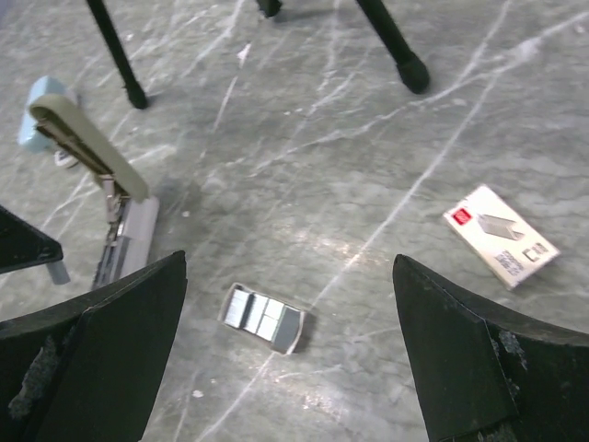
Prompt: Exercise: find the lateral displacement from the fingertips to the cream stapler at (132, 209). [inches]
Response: left 5.4 in

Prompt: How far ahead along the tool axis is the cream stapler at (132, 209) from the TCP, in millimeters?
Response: 116 mm

